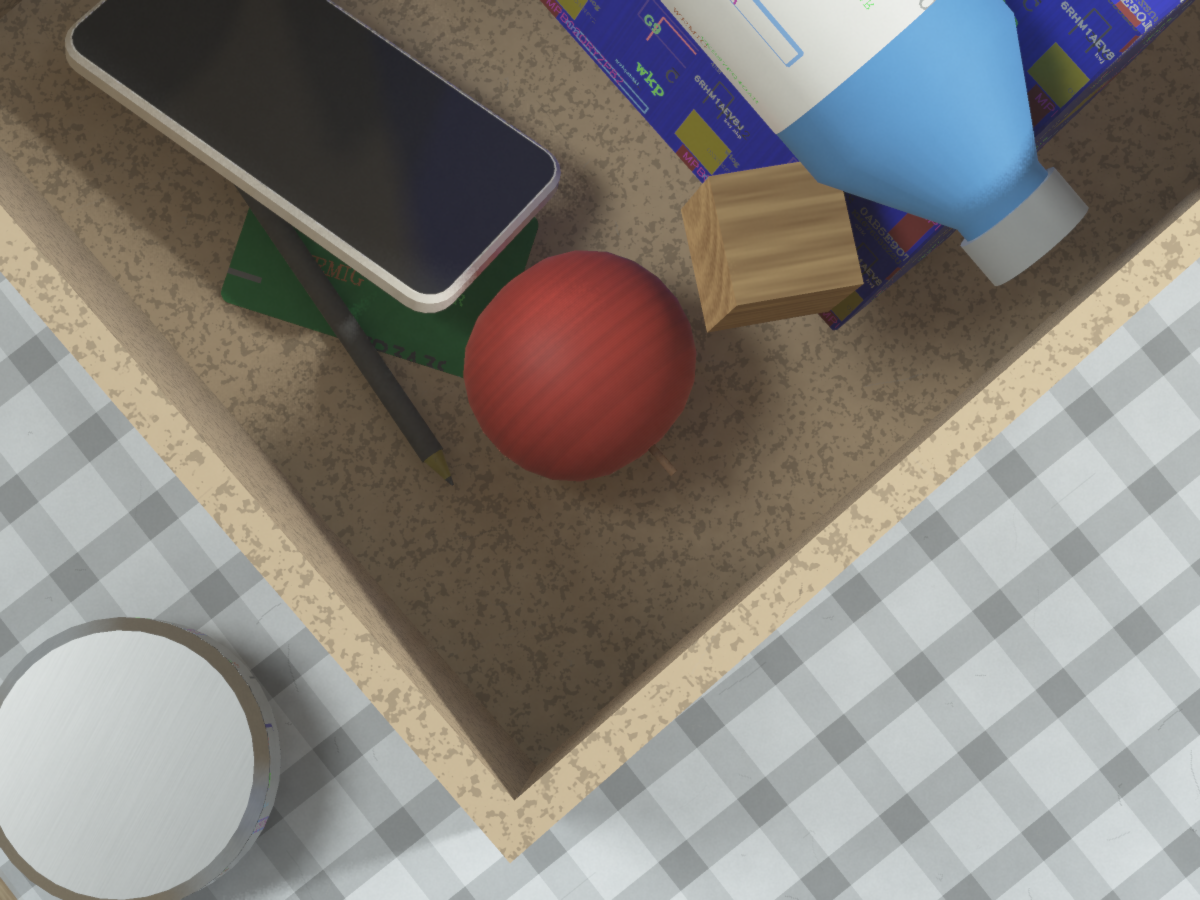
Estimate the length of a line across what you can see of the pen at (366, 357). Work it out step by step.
Real size ≈ 10.3 cm
Edges: (261, 203), (452, 484)
Size in the image = √((452 - 261)² + (484 - 203)²) = 340 px
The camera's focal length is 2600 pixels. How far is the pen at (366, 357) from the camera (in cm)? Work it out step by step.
Depth = focal length × real size / size in the image = 2600 × 10.3 / 340 = 78.8 cm
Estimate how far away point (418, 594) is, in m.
0.785
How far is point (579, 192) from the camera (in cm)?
79.6
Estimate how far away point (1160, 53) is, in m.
0.800
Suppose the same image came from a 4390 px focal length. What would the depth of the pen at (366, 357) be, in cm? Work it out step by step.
Depth = focal length × real size / size in the image = 4390 × 10.3 / 340 = 133.0 cm
